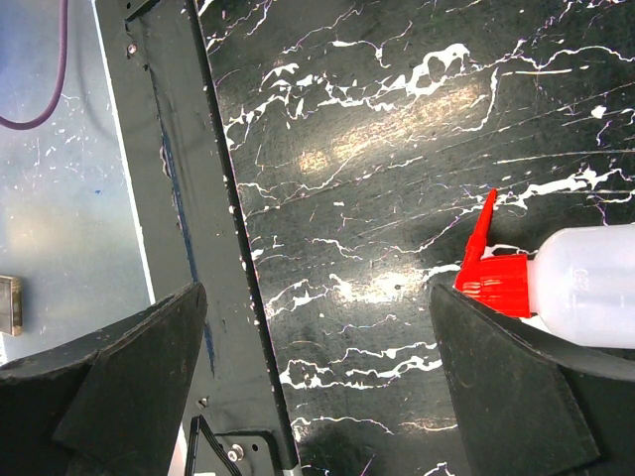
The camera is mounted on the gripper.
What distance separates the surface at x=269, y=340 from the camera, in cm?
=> ~33 cm.
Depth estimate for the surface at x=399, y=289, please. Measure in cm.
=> ~27 cm.
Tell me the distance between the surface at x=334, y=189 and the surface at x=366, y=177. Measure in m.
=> ~0.03 m.
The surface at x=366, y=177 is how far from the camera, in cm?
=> ~28 cm.
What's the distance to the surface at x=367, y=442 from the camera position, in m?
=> ~0.29 m.
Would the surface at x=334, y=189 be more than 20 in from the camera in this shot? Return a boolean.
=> False
